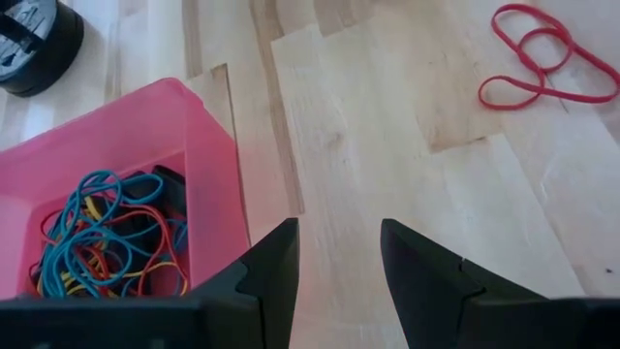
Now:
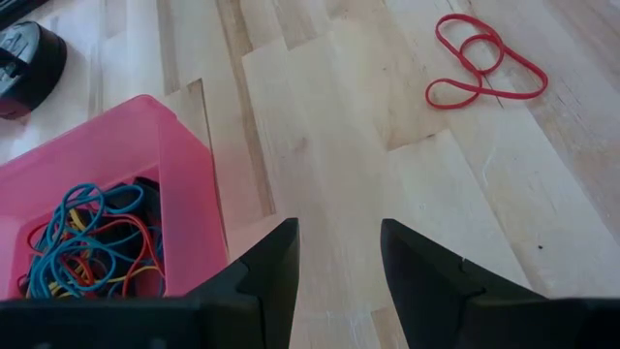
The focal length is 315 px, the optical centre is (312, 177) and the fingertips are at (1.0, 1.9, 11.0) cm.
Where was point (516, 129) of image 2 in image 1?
[581, 136]
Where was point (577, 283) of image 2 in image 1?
out of view
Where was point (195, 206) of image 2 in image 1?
[219, 201]
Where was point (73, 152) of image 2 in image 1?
[90, 136]
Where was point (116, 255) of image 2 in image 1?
[133, 248]
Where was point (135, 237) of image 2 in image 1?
[152, 231]
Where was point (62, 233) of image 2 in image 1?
[76, 221]
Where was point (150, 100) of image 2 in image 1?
[176, 84]
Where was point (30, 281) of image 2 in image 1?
[42, 271]
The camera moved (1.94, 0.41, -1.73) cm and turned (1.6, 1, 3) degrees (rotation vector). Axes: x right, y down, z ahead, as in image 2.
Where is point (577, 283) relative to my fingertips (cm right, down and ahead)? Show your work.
In image 1: out of view, so can't triangulate
Depth: about 15.8 cm
Right of the camera: about 13.5 cm
Down from the camera: about 5.4 cm
Offset = (right, down, depth) - fingertips = (13.5, 5.4, 15.8) - (1.0, 1.9, 11.0) = (12.5, 3.5, 4.8) cm
Between the fingers? no
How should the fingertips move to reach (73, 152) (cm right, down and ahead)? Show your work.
In image 1: (90, 136)
Lens distortion: small
Corrected for the turn = (90, 136) rotated by (-1.6, -1, -3) degrees = (81, 156)
Disparity in x = 81 - 73 = 8 px, too small to triangulate
Depth: about 24.7 cm
Right of the camera: about -19.1 cm
Down from the camera: about -2.0 cm
Offset = (right, down, depth) - fingertips = (-19.1, -2.0, 24.7) - (1.0, 1.9, 11.0) = (-20.1, -3.9, 13.7) cm
Between the fingers? no
